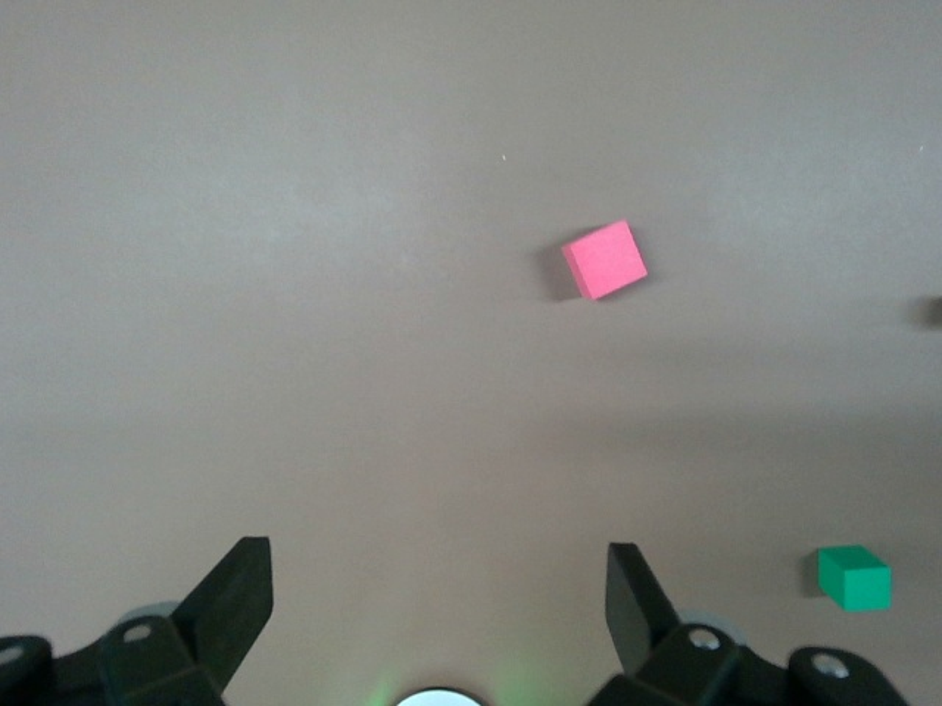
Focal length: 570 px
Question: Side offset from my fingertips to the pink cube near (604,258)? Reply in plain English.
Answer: 13.5 cm right to line up with the pink cube near (604,258).

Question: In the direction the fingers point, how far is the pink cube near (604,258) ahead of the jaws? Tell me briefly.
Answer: 40.7 cm.

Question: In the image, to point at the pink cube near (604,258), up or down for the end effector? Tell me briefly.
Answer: Up in the wrist-cam view.

